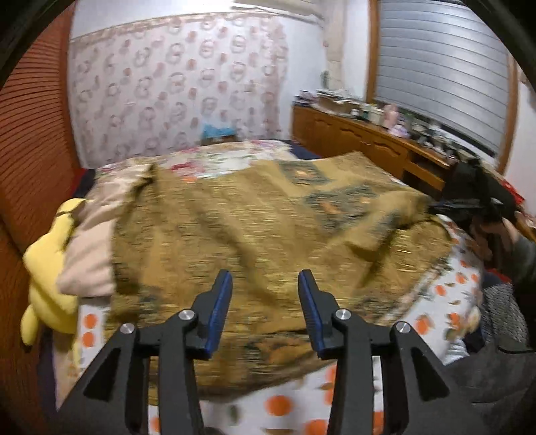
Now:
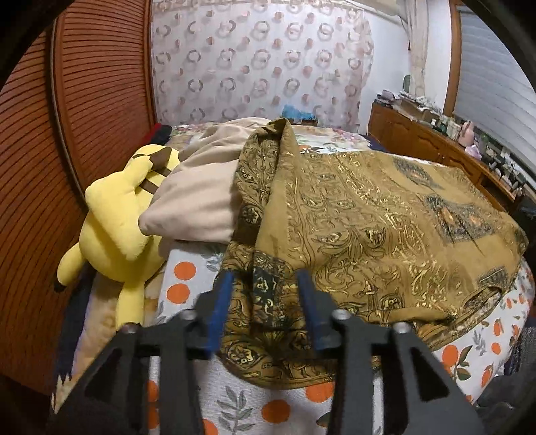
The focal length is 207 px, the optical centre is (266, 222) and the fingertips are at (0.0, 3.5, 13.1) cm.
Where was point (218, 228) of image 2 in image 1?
[106, 283]
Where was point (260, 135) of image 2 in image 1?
[138, 186]
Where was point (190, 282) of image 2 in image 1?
[95, 329]
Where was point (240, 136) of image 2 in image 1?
[120, 191]
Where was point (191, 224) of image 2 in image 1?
[86, 284]
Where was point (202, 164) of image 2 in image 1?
[93, 226]
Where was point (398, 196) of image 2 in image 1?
[270, 206]
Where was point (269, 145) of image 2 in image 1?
[146, 193]
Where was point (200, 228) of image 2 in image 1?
[93, 286]
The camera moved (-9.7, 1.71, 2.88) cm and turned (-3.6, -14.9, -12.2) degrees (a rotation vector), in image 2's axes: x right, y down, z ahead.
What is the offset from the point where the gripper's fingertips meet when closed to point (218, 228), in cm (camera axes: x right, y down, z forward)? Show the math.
In image 1: (106, 283)
Lens distortion: too large to triangulate
Depth by eye: about 18.8 cm
Right of the camera = (x - centre x) * depth / focal length = (218 - 266) * 18.8 / 207 = -4.4 cm
Down from the camera = (y - centre y) * depth / focal length = (228 - 222) * 18.8 / 207 = 0.5 cm
Offset = (right, down, depth) - fingertips = (-4.4, 0.5, 18.8) - (0.0, 3.5, 13.1) = (-4.4, -3.0, 5.7) cm
Between the fingers? no
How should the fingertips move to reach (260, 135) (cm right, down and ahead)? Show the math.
In image 1: (138, 186)
Lens distortion: too large to triangulate
Depth by eye: about 26.3 cm
Right of the camera: about -0.8 cm
Down from the camera: about -11.8 cm
Offset = (right, down, depth) - fingertips = (-0.8, -11.8, 26.3) - (0.0, 3.5, 13.1) = (-0.8, -15.3, 13.2) cm
Between the fingers? no
